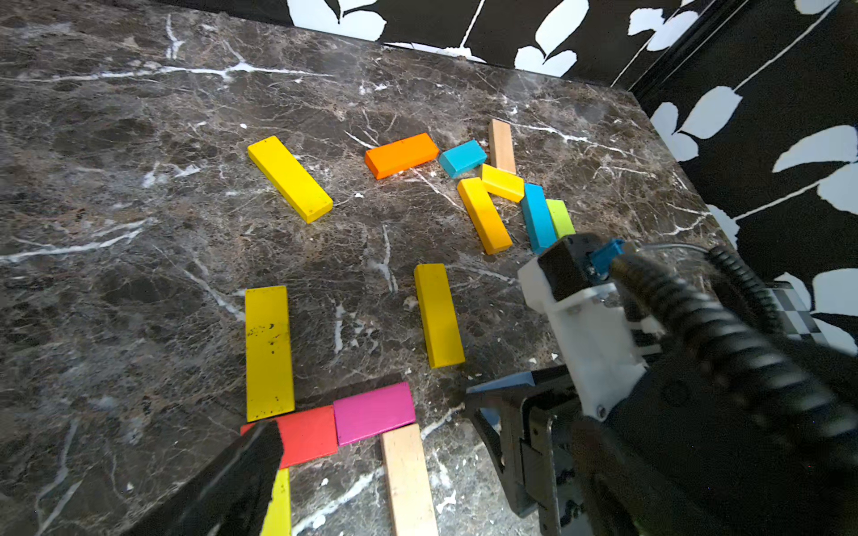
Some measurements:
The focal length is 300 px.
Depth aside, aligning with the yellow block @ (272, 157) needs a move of 143 mm to the left and 40 mm up.
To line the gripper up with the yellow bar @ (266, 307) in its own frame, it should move 120 mm to the left and 49 mm down.
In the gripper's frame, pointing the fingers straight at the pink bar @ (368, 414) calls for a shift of 40 mm to the left and 111 mm down.
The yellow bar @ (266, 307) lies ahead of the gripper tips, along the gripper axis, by 131 mm.
